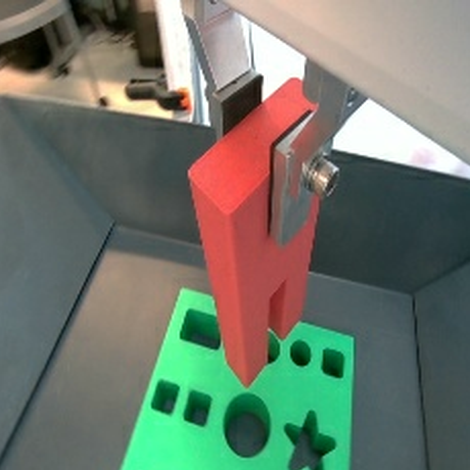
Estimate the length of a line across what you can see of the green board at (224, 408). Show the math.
Actual size ≈ 23.2 cm
Edges: (143, 406), (349, 413)
Size in pixels = √((349 - 143)² + (413 - 406)²) = 206 px
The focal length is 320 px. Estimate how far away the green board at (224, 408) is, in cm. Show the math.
Distance from the camera = focal length × actual size / size in pixels = 320 × 23.2 / 206 = 36.0 cm
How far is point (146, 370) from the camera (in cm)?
42.9
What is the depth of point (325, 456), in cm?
33.6
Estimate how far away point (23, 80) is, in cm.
202.3
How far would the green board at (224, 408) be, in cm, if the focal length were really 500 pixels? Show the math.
Distance from the camera = focal length × actual size / size in pixels = 500 × 23.2 / 206 = 56.3 cm
